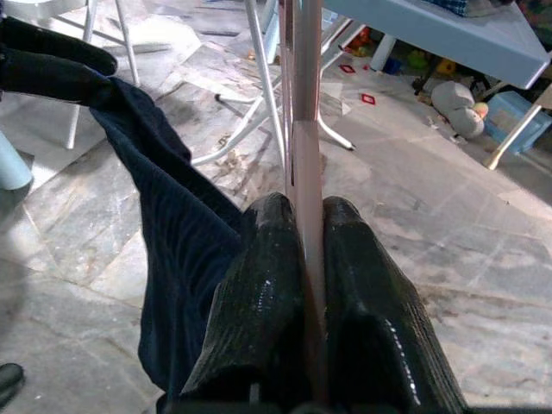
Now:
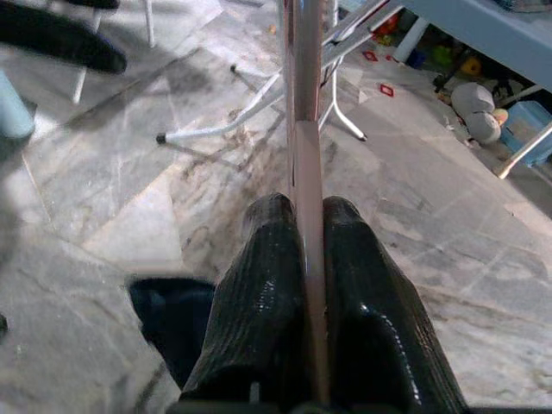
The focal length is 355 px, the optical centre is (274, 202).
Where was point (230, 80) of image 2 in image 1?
[216, 109]
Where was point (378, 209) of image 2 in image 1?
[375, 214]
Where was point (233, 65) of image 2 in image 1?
[217, 94]
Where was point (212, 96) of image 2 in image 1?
[200, 126]
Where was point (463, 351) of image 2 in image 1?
[477, 344]
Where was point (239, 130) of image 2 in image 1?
[230, 155]
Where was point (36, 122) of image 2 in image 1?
[34, 173]
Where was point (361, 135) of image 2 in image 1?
[349, 145]
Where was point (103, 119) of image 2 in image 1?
[97, 161]
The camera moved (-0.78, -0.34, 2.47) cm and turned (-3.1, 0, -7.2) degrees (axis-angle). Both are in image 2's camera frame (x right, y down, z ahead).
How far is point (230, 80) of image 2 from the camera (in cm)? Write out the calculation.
Same point in image 1: (216, 109)
Lens distortion: small
Corrected for the turn = (216, 109) rotated by (3.1, 0, 7.2) degrees = (229, 82)
Parallax in y = 82 - 80 = 2 px, too small to triangulate
Depth: about 140.9 cm
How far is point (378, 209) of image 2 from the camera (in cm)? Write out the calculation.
Same point in image 1: (375, 214)
Lens distortion: small
Corrected for the turn = (375, 214) rotated by (3.1, 0, 7.2) degrees = (374, 207)
Parallax in x = 374 - 378 = -4 px, too small to triangulate
Depth: about 127.7 cm
